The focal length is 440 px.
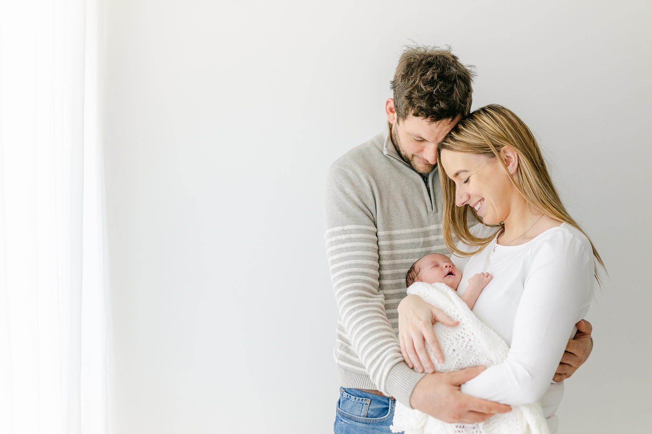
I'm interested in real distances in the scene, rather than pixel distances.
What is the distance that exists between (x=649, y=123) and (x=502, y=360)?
1397 millimetres

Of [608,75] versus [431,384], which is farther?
[608,75]

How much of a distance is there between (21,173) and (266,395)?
1240mm

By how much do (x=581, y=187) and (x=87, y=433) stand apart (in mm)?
2159

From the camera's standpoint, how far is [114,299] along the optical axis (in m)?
1.77

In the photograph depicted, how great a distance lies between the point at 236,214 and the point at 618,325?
5.51 feet

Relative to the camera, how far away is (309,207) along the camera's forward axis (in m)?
1.82

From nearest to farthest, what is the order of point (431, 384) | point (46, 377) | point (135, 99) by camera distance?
point (431, 384) < point (46, 377) < point (135, 99)

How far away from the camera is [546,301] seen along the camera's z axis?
39.4 inches

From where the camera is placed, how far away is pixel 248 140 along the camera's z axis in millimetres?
1791

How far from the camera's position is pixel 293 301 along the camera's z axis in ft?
6.01

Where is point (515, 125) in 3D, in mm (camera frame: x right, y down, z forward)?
(538, -261, 1240)

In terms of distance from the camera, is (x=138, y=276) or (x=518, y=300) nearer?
(x=518, y=300)

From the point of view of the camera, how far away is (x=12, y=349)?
3.71ft

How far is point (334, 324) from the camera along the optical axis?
1.84 meters

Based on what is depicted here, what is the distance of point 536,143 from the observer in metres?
1.27

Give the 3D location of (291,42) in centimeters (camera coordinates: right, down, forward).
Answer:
(-14, -71, 178)

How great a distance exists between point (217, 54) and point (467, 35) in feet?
3.39

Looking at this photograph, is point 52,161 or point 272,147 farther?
point 272,147

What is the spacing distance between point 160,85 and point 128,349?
1.08 metres

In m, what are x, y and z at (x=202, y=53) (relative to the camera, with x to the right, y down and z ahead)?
(-0.50, -0.66, 1.76)

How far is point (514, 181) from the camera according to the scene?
1.22 m

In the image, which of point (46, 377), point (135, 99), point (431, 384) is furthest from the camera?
point (135, 99)
